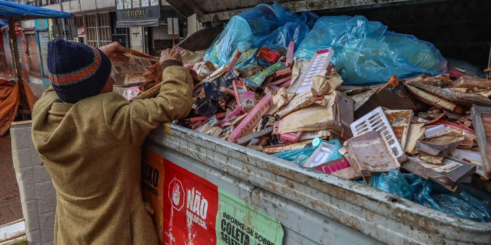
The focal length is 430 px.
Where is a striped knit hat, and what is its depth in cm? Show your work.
Location: (77, 69)
Edges: (48, 48), (101, 88)
Size in pixels = √((101 − 48)² + (88 − 48)²) = 66 px
Physical size ≈ 26.8 cm
Distance from the camera = focal length × physical size / size in pixels = 430 × 26.8 / 66 = 174.6 cm
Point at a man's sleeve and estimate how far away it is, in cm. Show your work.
Location: (150, 109)
Edges: (110, 131), (192, 83)
Size in pixels = √((192 − 110)² + (131 − 83)²) = 95 px
Physical size ≈ 38.2 cm
Distance from the camera = focal length × physical size / size in pixels = 430 × 38.2 / 95 = 172.9 cm
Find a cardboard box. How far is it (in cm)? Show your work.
Location: (371, 153)
Edges: (346, 142), (399, 166)
Size in pixels = √((399 − 346)² + (166 − 142)²) = 58 px
Physical size ≈ 19.0 cm
Distance from the camera = focal length × physical size / size in pixels = 430 × 19.0 / 58 = 140.9 cm
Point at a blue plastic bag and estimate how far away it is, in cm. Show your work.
Location: (371, 51)
Edges: (303, 39), (446, 65)
Size in pixels = √((446 − 303)² + (65 − 39)²) = 145 px
Physical size ≈ 74.2 cm
Distance from the camera = focal length × physical size / size in pixels = 430 × 74.2 / 145 = 220.0 cm
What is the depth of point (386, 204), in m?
1.067
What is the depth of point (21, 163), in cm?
229.1
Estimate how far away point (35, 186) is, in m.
2.336
